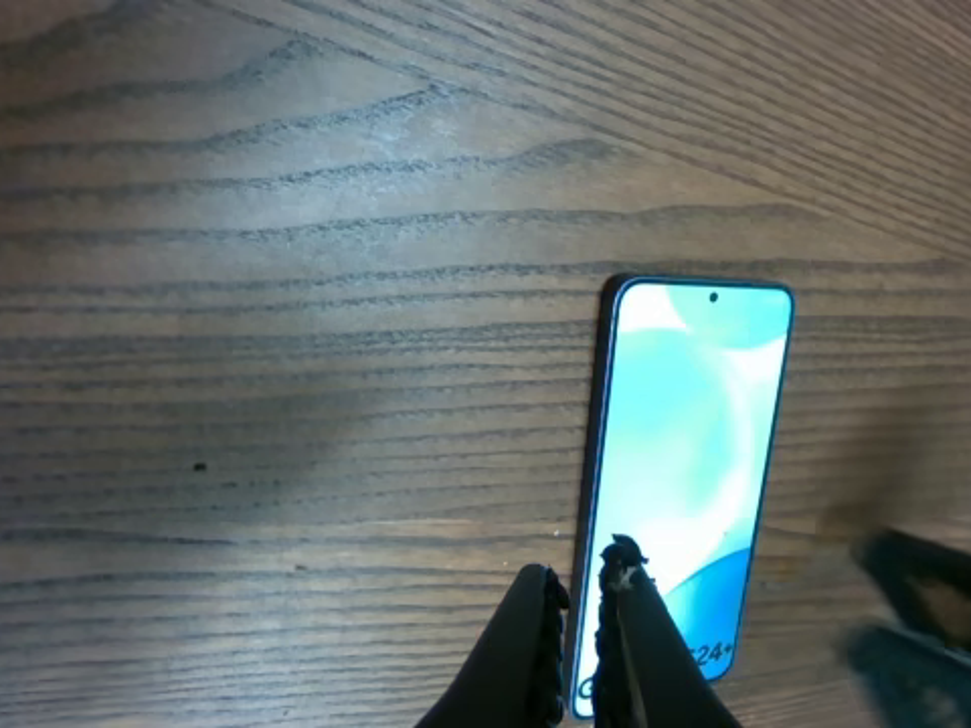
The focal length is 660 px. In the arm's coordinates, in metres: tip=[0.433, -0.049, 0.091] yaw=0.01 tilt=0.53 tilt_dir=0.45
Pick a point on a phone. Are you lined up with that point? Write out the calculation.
Phone: pixel (692, 342)
Going straight down, the gripper lands at: (385, 410)
Error right in the picture: about 0.097 m
Error up in the picture: about 0.013 m
Picture right, in the arm's axes = (cos(yaw), sin(yaw)) = (cos(0.01), sin(0.01)) = (1.000, 0.010)
Picture up, in the arm's axes = (-sin(yaw), cos(yaw)) = (-0.010, 1.000)
Move = error right * picture right + error up * picture up = 0.097 * (1.000, 0.010) + 0.013 * (-0.010, 1.000) = (0.097, 0.014) m
New position = tip + move = (0.433, -0.049) + (0.097, 0.014) = (0.530, -0.035) m
Length of the move = sqrt(0.097^2 + 0.014^2) = 0.098 m
Lined up (within 0.02 m)? 0.098 >= 0.02, so no
